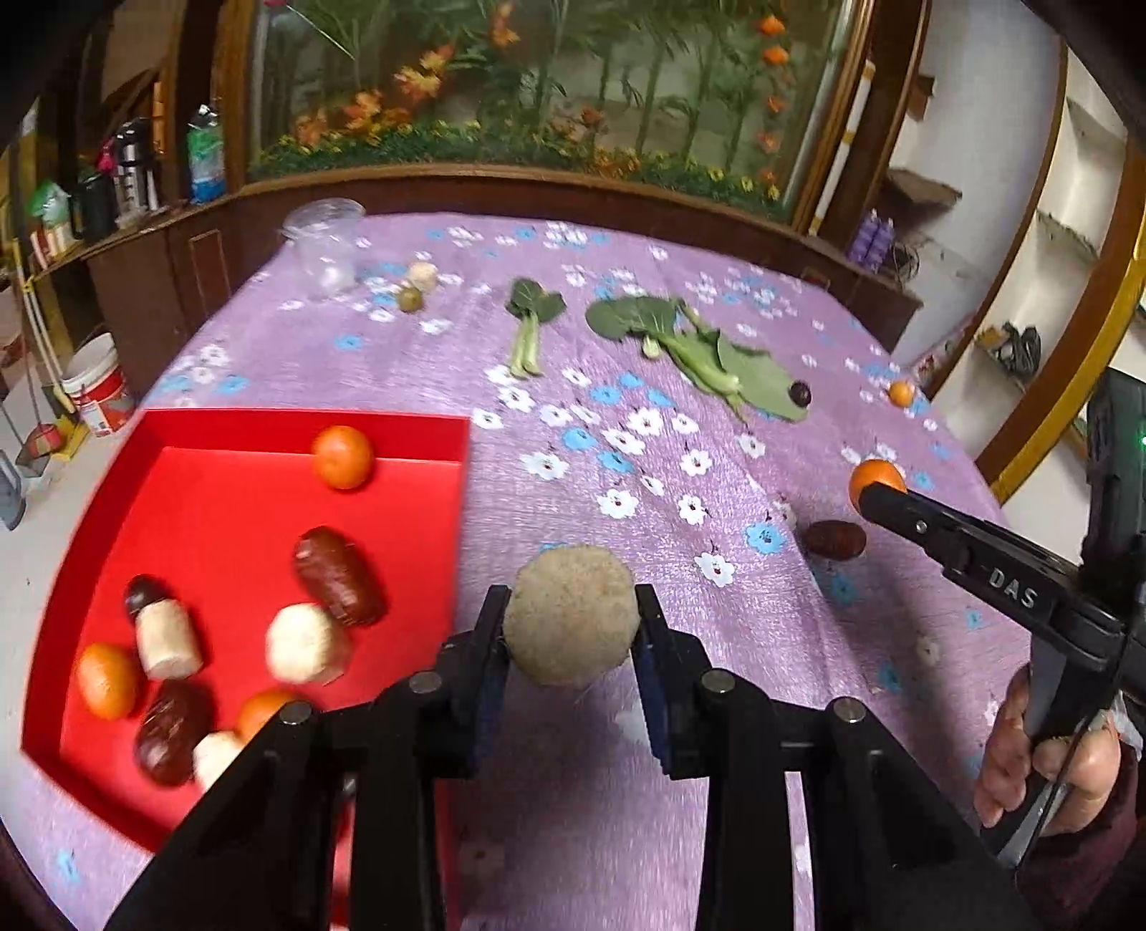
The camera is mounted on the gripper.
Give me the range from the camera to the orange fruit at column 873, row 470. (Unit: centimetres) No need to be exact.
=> About 18 cm.
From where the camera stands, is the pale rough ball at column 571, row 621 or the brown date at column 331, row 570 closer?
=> The pale rough ball.
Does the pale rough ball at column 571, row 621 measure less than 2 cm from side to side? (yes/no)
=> No.
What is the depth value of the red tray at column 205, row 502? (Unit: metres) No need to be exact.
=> About 0.19 m.
